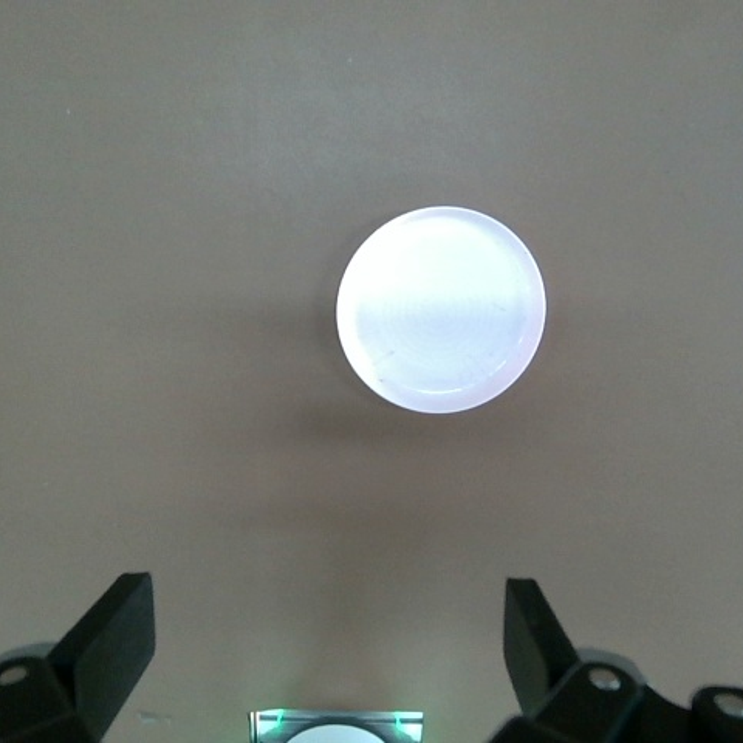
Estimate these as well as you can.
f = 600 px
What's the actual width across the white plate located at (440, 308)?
186 millimetres
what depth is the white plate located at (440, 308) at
546 millimetres
